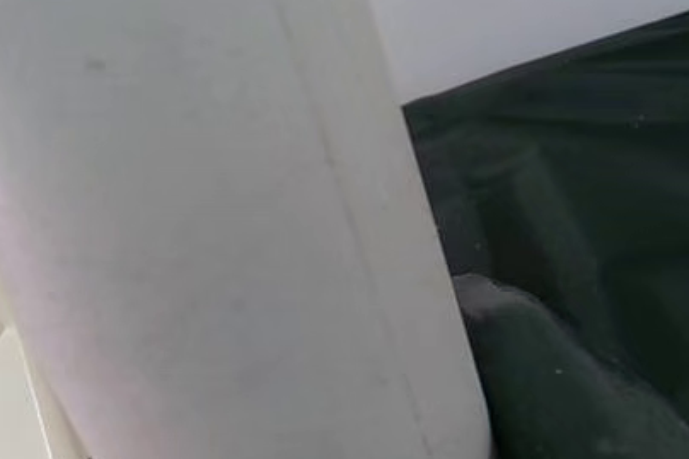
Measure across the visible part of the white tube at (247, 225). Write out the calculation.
Real span ~ 3.8 cm
Opposite edges: (29, 346), (407, 138)
Span in pixels = sqrt((407 - 29)**2 + (346 - 138)**2) = 431 px
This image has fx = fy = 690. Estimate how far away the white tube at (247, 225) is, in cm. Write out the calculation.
Depth = focal length * real span / span in pixels = 690 * 3.8 / 431 = 6.1 cm
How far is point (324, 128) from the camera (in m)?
0.061
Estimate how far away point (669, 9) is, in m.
0.590
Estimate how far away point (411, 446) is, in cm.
5.7
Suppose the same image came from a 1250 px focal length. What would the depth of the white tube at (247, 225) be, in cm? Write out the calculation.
Depth = focal length * real span / span in pixels = 1250 * 3.8 / 431 = 11.0 cm
